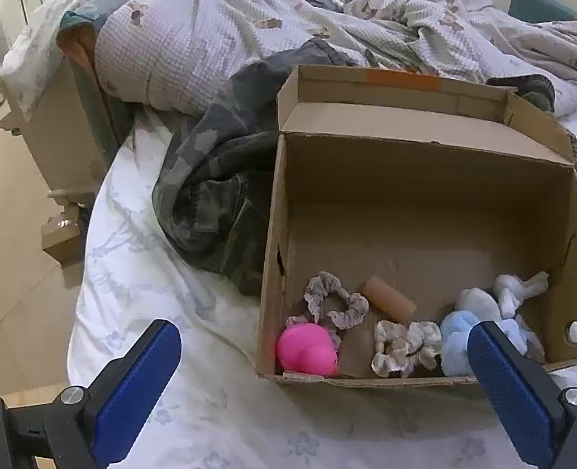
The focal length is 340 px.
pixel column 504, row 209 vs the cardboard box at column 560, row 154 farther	pixel column 504, row 209
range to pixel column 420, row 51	19 inches
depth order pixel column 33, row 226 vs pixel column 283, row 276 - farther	pixel column 33, row 226
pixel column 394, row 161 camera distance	11 inches
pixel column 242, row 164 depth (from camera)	14 inches
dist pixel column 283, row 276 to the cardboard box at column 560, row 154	12 inches
